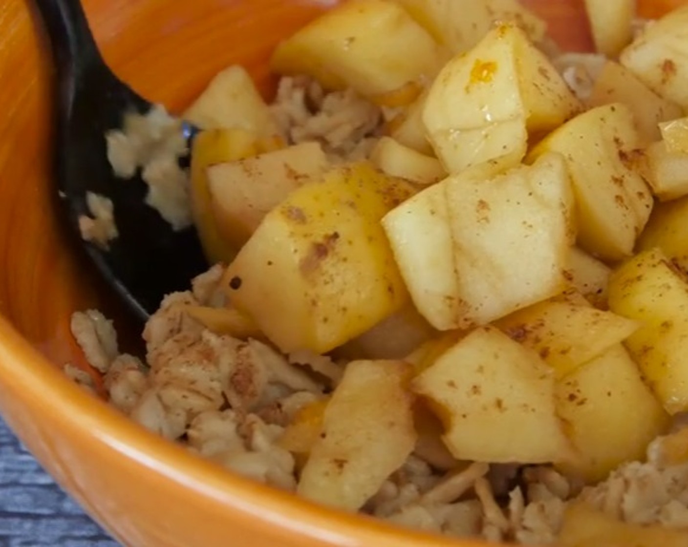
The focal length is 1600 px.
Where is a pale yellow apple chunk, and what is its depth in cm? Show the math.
Location: (322, 262)
Edge pixels: (267, 335), (387, 175)
Span in the image = sqrt((387 - 267)**2 + (335 - 175)**2) = 200 px
Real span ~ 2.5 cm
Depth = focal length * real span / span in the image = 1600 * 2.5 / 200 = 20.0 cm
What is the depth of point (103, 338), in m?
0.21
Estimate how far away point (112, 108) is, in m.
0.22
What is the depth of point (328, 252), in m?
0.20
